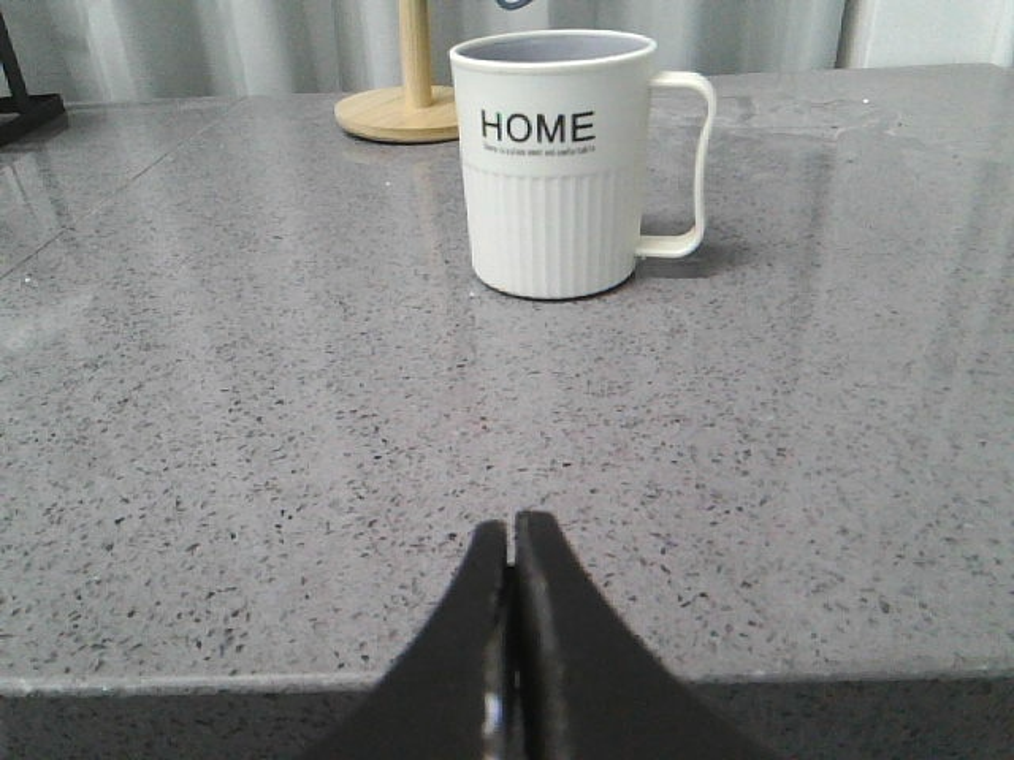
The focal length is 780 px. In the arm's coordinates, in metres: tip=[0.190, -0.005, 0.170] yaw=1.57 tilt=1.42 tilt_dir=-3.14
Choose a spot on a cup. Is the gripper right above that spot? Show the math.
Cup: at (558, 159)
Spot straight below the gripper: below the image
Gap right in the image ≈ 0.019 m
Gap up in the image ≈ 0.216 m
Image right, in the arm's axes = (cos(yaw), sin(yaw)) = (cos(1.57), sin(1.57)) = (0.001, 1.000)
Image up, in the arm's axes = (-sin(yaw), cos(yaw)) = (-1.000, 0.001)
Move = gap right × image right + gap up × image up = 0.019 × (0.001, 1.000) + 0.216 × (-1.000, 0.001) = (-0.216, 0.019) m
Goal = tip + move = (0.190, -0.005) + (-0.216, 0.019) = (-0.026, 0.014) m
Length of the move = √((-0.216)² + 0.019²) = 0.217 m
Lined up (within 0.02 m)? 0.217 ≥ 0.02, so no
